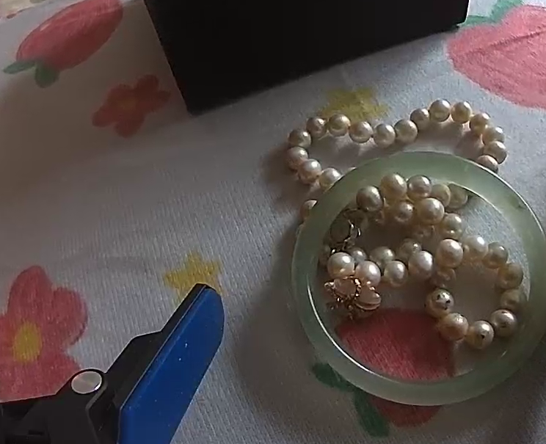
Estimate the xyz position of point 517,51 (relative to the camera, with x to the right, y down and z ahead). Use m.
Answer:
(0.102, -0.072, 0.161)

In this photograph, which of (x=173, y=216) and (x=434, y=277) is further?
(x=173, y=216)

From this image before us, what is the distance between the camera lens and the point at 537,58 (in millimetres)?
158

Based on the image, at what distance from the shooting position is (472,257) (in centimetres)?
11.5

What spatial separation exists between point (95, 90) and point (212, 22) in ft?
0.277

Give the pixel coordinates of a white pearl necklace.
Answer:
[392,136]

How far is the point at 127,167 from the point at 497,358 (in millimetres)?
140

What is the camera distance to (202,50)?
0.485ft

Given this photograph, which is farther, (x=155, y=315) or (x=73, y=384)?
(x=155, y=315)

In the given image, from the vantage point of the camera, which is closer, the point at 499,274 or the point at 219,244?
the point at 499,274

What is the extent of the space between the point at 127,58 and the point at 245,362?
0.512 ft

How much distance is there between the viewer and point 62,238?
0.155 metres

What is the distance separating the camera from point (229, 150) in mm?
160

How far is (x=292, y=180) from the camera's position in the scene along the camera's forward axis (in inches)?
5.85

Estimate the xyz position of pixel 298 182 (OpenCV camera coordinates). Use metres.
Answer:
(0.008, -0.013, 0.148)

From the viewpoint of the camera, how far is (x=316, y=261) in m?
0.121

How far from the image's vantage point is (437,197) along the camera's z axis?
124 millimetres

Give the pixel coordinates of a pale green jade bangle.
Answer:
[423,387]

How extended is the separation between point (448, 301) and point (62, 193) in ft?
0.475
